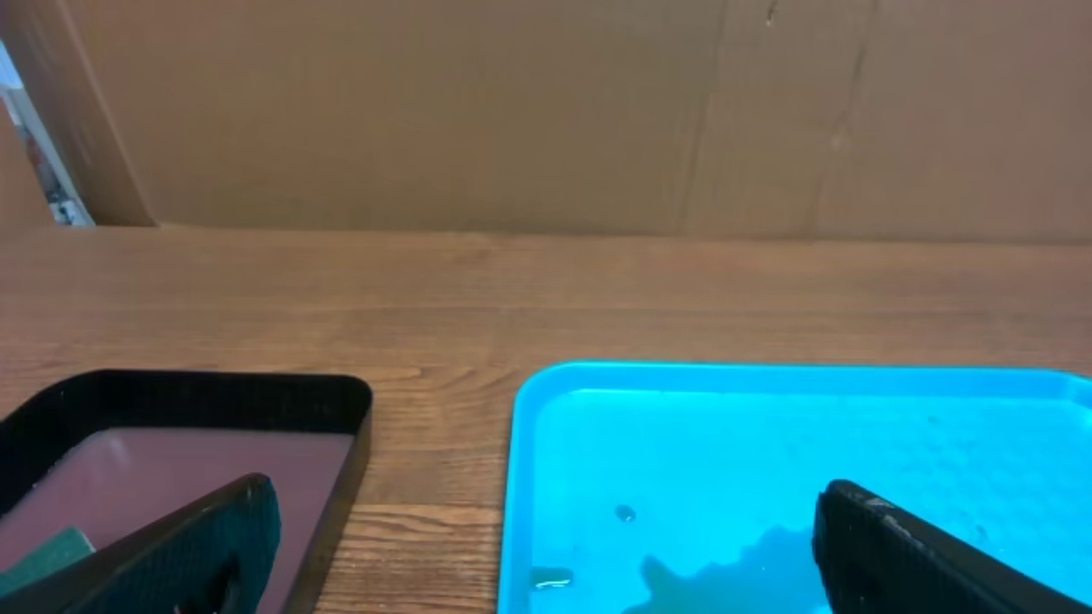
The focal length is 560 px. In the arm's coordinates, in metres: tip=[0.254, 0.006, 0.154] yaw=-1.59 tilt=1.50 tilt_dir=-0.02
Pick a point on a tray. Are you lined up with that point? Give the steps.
Tray: at (676, 459)
Where the gripper would land if lowered straight down: below the picture
Gap right in the picture ≈ 0.083 m
Gap up in the picture ≈ 0.172 m
Picture right, in the arm's axes = (cos(yaw), sin(yaw)) = (cos(-1.59), sin(-1.59)) = (-0.019, -1.000)
Picture up, in the arm's axes = (-sin(yaw), cos(yaw)) = (1.000, -0.019)
Move = gap right × picture right + gap up × picture up = 0.083 × (-0.019, -1.000) + 0.172 × (1.000, -0.019) = (0.170, -0.086) m
New position = tip + move = (0.254, 0.006) + (0.170, -0.086) = (0.424, -0.080) m
Length of the move = √(0.170² + (-0.086)²) = 0.191 m
Lined up (within 0.02 m)? 0.191 ≥ 0.02, so no
